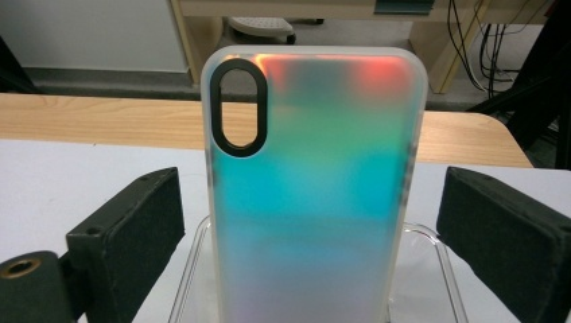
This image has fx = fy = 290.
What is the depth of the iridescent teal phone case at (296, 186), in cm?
10.7
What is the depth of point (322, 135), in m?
0.099
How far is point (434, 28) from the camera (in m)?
1.403
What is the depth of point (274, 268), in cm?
12.1
